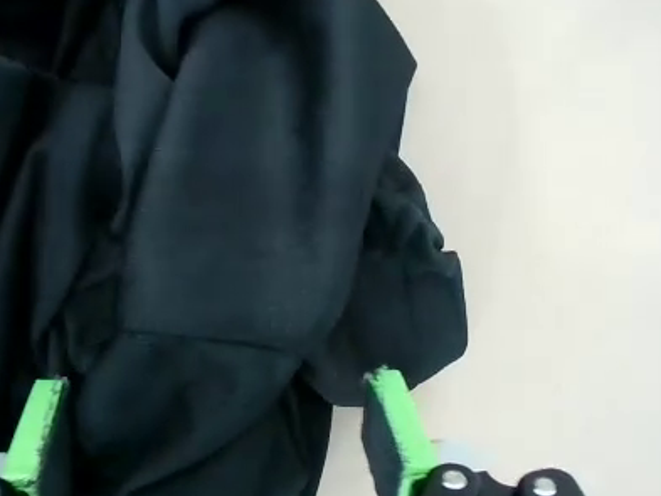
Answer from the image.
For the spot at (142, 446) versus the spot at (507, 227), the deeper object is the spot at (507, 227).
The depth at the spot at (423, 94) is 0.24 meters.
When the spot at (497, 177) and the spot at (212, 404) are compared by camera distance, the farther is the spot at (497, 177).
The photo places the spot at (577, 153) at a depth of 0.25 meters.
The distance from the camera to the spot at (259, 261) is 0.14 meters.
